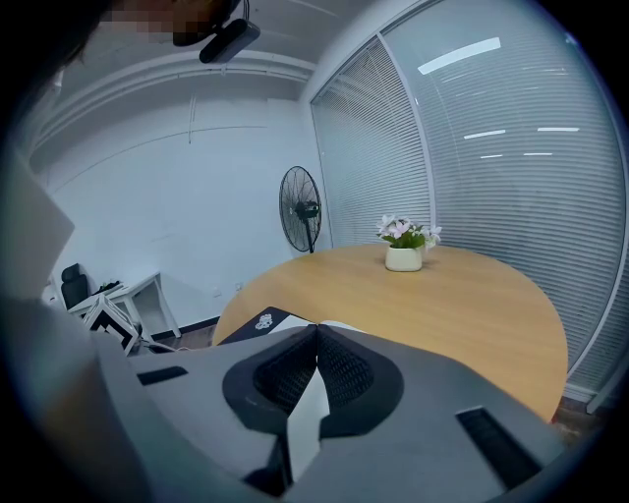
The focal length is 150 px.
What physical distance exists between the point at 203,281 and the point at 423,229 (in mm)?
1860

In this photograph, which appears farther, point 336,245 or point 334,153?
point 336,245

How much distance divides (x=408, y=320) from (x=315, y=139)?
6.296 feet

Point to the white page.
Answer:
(308, 393)

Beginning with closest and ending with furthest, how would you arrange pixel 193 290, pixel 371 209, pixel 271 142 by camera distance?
pixel 371 209
pixel 193 290
pixel 271 142

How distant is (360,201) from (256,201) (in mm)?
1086

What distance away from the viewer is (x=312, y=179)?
131.5 centimetres

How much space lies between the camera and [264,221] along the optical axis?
1580mm

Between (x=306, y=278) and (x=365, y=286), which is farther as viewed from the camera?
(x=306, y=278)

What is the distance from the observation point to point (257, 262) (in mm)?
1600

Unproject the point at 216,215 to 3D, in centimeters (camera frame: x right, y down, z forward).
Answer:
(-105.2, -35.1, 134.9)

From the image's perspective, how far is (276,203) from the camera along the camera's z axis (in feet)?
5.281

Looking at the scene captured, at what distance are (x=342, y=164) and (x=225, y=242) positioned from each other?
1426mm

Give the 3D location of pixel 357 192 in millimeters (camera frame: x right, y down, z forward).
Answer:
(348, -507, 1241)

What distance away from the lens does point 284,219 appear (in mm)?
1406

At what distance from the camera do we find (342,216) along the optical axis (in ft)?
4.882

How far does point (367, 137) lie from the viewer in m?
0.987

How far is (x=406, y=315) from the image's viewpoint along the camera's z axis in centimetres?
25.7
